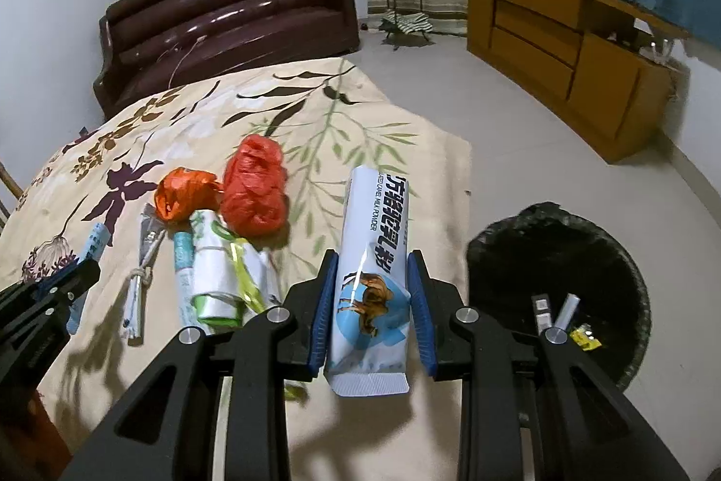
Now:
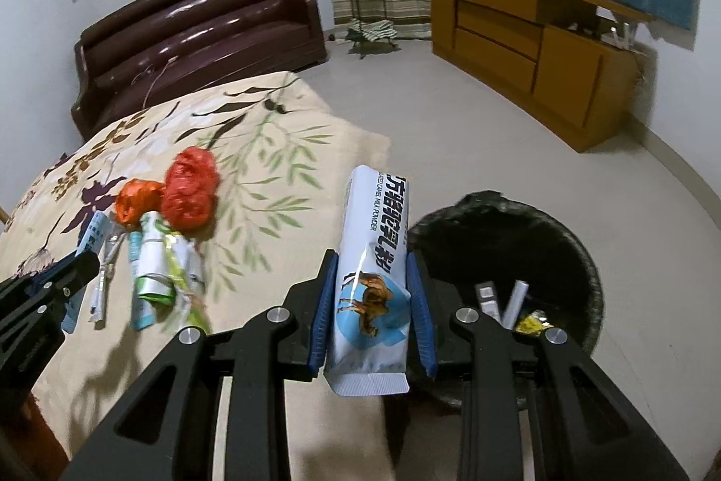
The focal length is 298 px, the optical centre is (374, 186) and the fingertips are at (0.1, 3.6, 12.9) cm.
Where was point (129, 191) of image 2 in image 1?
[175, 183]
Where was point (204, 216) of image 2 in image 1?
[278, 221]
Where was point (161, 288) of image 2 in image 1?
[226, 309]
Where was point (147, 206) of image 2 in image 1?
[197, 202]
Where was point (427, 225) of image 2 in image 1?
[494, 235]
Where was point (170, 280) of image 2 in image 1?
[238, 300]
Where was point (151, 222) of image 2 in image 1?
[207, 224]
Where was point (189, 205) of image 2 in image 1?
[261, 207]
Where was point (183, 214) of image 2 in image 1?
[253, 218]
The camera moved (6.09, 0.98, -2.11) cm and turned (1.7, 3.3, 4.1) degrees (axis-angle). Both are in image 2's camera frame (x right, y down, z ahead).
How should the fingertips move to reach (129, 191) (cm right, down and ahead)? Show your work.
In image 1: (175, 183)
Lens distortion: too large to triangulate
Depth ≈ 20.5 cm
Right of the camera ≈ -22.6 cm
Down from the camera ≈ 0.5 cm
From the fingertips = (right, down, depth) - fingertips = (-22.6, 0.5, 20.5) - (0.1, 3.6, 12.9) = (-22.7, -3.1, 7.6) cm
If I closed now, would that point be between the fingertips? no
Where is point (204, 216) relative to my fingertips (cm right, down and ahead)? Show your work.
In image 1: (278, 221)
Lens distortion: too large to triangulate
Depth ≈ 20.2 cm
Right of the camera ≈ -13.1 cm
Down from the camera ≈ 2.3 cm
From the fingertips = (right, down, depth) - fingertips = (-13.1, 2.3, 20.2) - (0.1, 3.6, 12.9) = (-13.2, -1.3, 7.3) cm
If I closed now, would that point be between the fingertips? no
